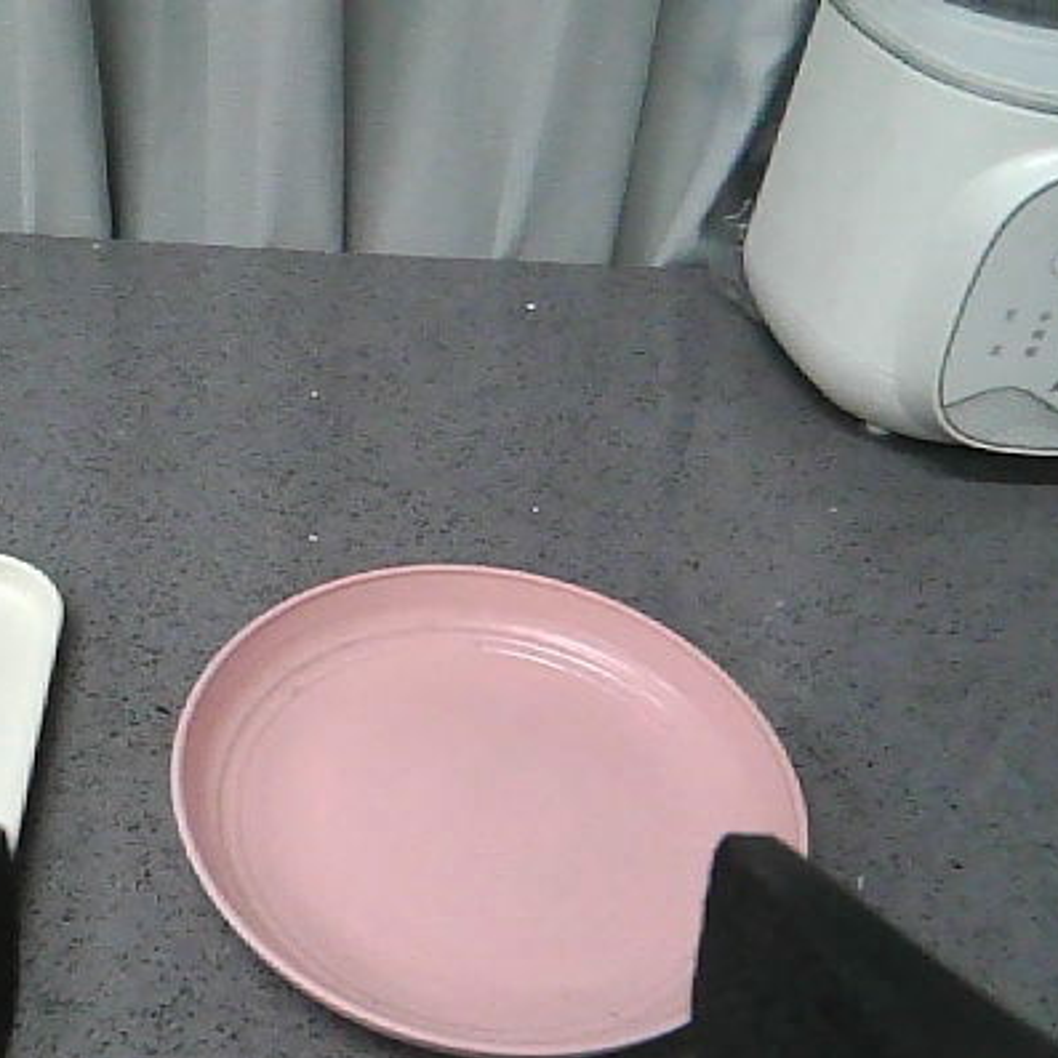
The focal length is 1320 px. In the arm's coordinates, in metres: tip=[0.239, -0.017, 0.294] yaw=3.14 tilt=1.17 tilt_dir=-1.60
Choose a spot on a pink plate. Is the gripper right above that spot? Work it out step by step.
Pink plate: pixel (489, 803)
Spot straight below the gripper: below the picture
Error right in the picture ≈ 0.062 m
Error up in the picture ≈ 0.196 m
Picture right, in the arm's axes = (cos(yaw), sin(yaw)) = (cos(3.14), sin(3.14)) = (-1.000, 0.002)
Picture up, in the arm's axes = (-sin(yaw), cos(yaw)) = (-0.002, -1.000)
Move = error right × picture right + error up × picture up = 0.062 × (-1.000, 0.002) + 0.196 × (-0.002, -1.000) = (-0.062, -0.196) m
New position = tip + move = (0.239, -0.017) + (-0.062, -0.196) = (0.177, -0.213) m
Length of the move = √((-0.062)² + (-0.196)²) = 0.206 m
Lined up (within 0.02 m)? 0.206 ≥ 0.02, so no
